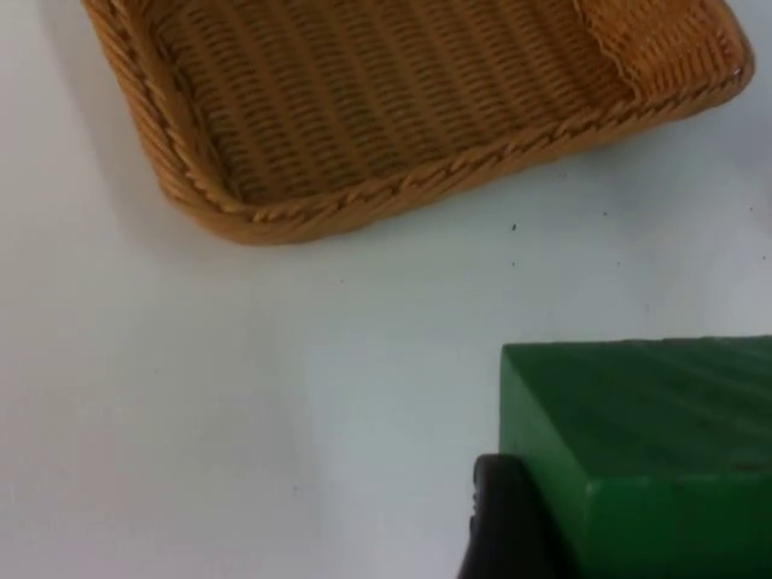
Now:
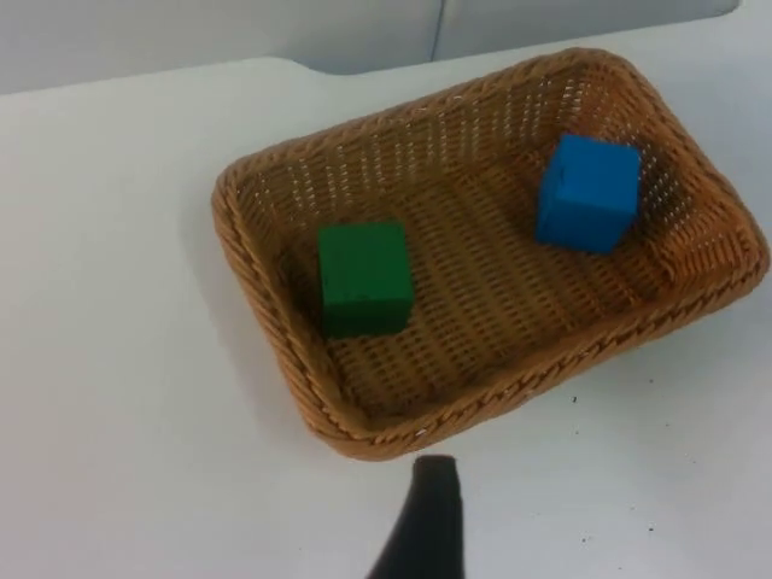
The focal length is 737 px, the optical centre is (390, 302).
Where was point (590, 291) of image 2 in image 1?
[541, 106]
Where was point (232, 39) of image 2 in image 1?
out of view
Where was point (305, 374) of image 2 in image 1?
[166, 130]
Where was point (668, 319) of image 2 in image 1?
[634, 116]
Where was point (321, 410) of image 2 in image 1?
[184, 175]
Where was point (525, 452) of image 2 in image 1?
[449, 281]
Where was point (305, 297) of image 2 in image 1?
[189, 74]
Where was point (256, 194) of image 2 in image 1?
out of view
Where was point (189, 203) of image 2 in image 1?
out of view
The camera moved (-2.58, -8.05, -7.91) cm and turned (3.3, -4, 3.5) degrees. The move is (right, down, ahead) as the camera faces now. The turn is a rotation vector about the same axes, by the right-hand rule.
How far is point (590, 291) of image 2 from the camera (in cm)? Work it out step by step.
In image 1: (541, 106)
Lens distortion: small
Without the rotation = (541, 106) rotated by (-3.3, 4, -3.5) degrees = (582, 138)
Parallax in y = 138 - 291 = -153 px
Pixels from centre = 138 - 302 = -164 px
Depth = (focal length · move down - pixels from centre · move ahead) / parallax = (737 · (-8.05) - (-164) · (-7.91)) / (-153) = (-5932.85 - 1297.24) / (-153) = -7230.09 / (-153) = 47.3 cm
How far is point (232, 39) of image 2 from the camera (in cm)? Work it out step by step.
In image 1: out of view, so can't triangulate
Estimated depth ≈ 52.6 cm
